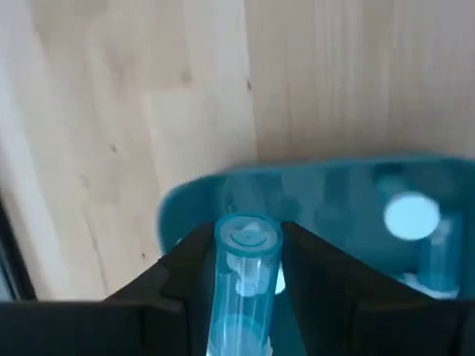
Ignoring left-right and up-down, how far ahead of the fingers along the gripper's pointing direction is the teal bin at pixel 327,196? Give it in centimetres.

Approx. 13.1 centimetres

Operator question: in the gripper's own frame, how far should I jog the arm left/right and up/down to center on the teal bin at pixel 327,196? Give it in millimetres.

72 millimetres right, 40 millimetres down

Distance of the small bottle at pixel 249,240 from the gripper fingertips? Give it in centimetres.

Approx. 1.5 centimetres

